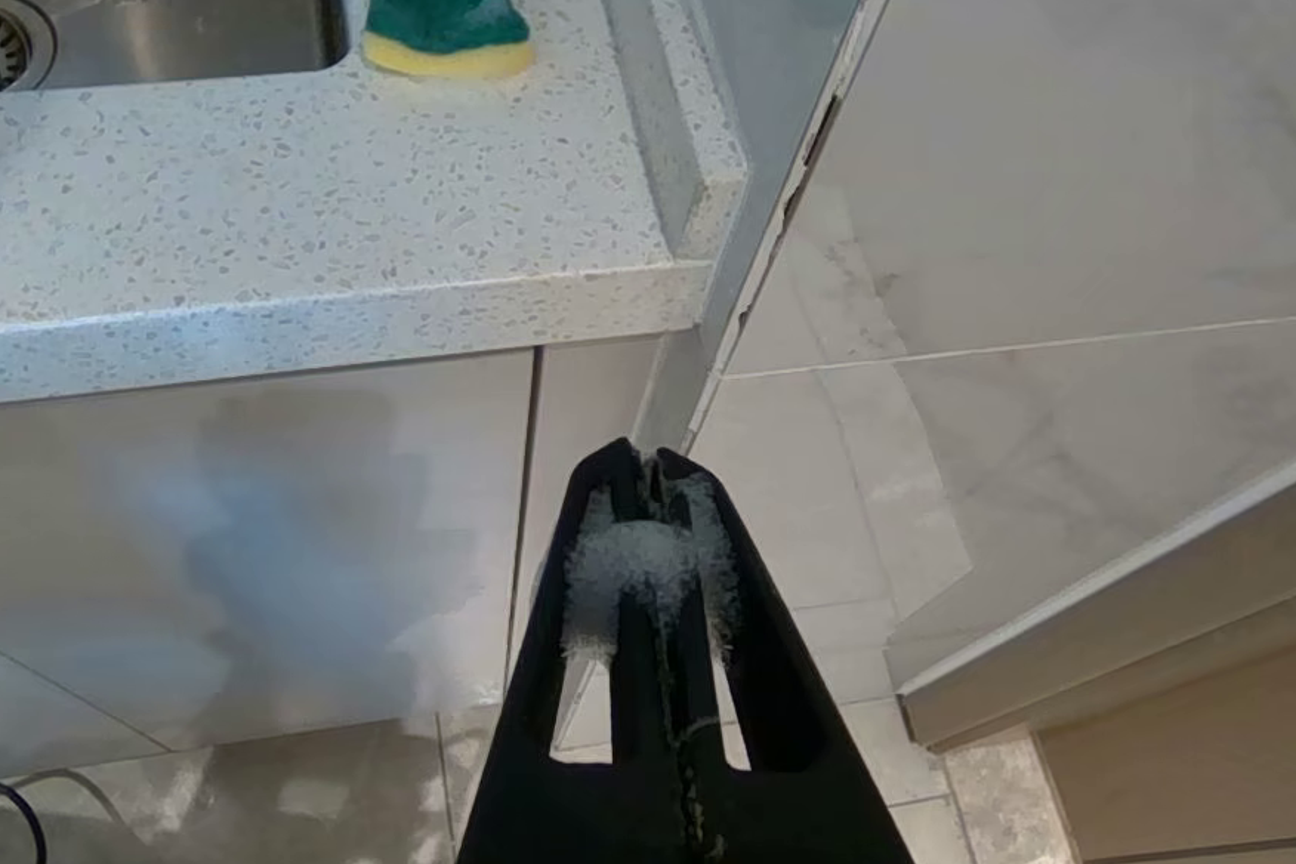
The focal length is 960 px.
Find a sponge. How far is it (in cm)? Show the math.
Position in the image: (449, 31)
Edges: (366, 30), (528, 30)
Apparent span = 528 − 366 = 162 px
Physical span ≈ 5.4 cm
Distance from the camera = focal length × physical span ÷ apparent span = 960 × 5.4 ÷ 162 = 32.0 cm
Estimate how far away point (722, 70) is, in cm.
26.9
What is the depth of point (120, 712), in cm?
74.8
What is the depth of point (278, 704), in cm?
80.9
